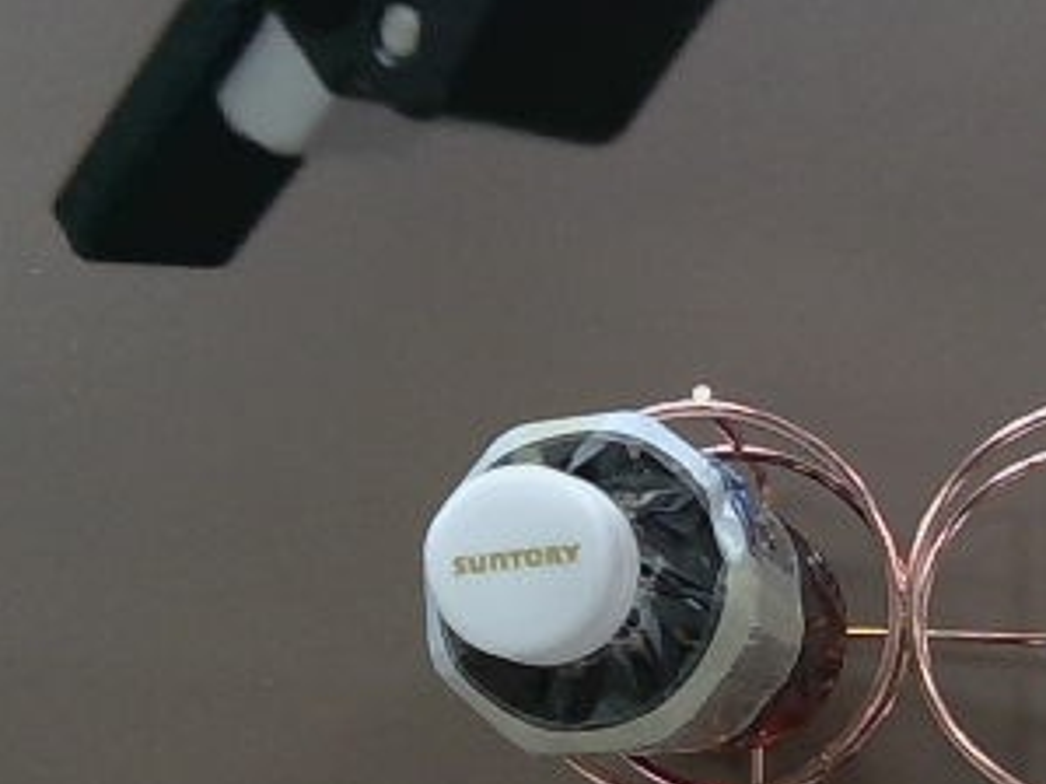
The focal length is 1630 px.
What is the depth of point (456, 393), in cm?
47.3
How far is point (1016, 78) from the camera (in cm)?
47.3
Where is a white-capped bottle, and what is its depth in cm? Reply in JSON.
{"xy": [624, 603], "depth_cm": 27.8}
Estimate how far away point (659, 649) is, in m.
0.29
